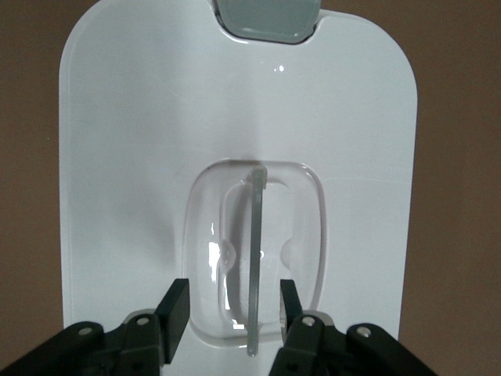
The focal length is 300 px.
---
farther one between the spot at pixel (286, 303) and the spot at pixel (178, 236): the spot at pixel (178, 236)
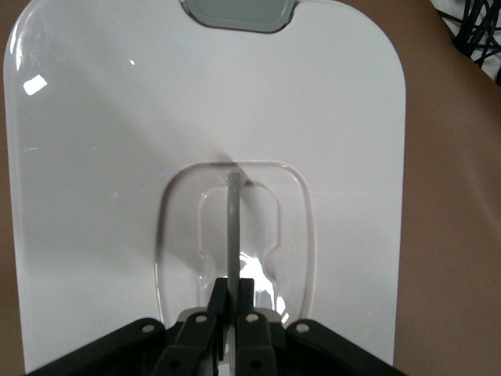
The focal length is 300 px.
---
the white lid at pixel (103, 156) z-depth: 19.2 cm
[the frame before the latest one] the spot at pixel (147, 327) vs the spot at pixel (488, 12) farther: the spot at pixel (488, 12)
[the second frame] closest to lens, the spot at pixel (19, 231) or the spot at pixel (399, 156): the spot at pixel (19, 231)
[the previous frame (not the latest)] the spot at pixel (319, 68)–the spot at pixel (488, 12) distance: 37.7 cm
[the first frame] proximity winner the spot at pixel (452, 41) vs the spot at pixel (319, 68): the spot at pixel (319, 68)
